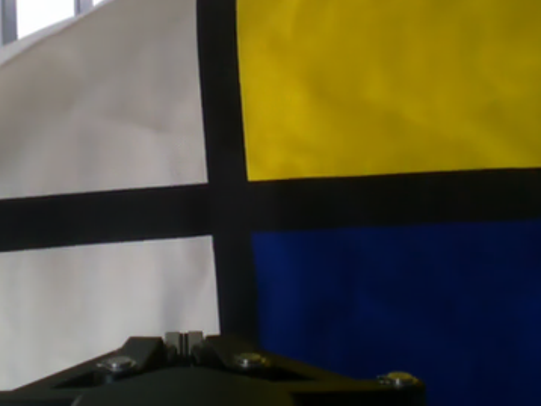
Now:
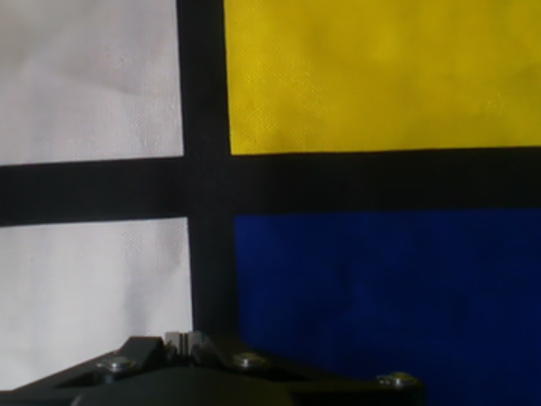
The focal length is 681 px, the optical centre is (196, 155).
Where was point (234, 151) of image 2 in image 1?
[251, 178]
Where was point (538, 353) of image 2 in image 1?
[516, 345]
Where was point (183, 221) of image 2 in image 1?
[209, 238]
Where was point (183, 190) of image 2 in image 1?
[208, 212]
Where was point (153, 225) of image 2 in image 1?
[183, 242]
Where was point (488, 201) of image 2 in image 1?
[467, 216]
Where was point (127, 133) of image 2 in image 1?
[159, 166]
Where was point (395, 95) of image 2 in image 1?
[385, 128]
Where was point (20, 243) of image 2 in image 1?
[70, 261]
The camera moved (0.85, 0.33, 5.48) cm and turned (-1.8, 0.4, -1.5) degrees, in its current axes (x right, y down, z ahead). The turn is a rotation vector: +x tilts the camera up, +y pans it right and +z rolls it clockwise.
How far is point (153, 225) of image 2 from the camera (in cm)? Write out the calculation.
Same point in image 1: (183, 242)
Lens distortion: small
With the camera's turn undone = (183, 242) rotated by (1.8, -0.4, 1.5) degrees = (176, 220)
Disparity in x = 176 - 153 = 23 px
Pixels from centre = 176 - 196 = -20 px
Depth = (focal length × move right - pixels from centre × move ahead) / disparity = (681 × 0.85 - (-20) × 5.48) / 23 = (578.85 - (-109.6)) / 23 = 688.45 / 23 = 29.9 cm
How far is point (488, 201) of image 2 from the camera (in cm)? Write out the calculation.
Same point in image 1: (467, 216)
Lens distortion: small
With the camera's turn undone = (467, 216) rotated by (1.8, -0.4, 1.5) degrees = (459, 201)
Disparity in x = 459 - 488 = -29 px
Pixels from centre = 459 - 196 = 263 px
Depth = (focal length × move right - pixels from centre × move ahead) / disparity = (681 × 0.85 - 263 × 5.48) / (-29) = (578.85 - 1441.24) / (-29) = -862.39 / (-29) = 29.7 cm
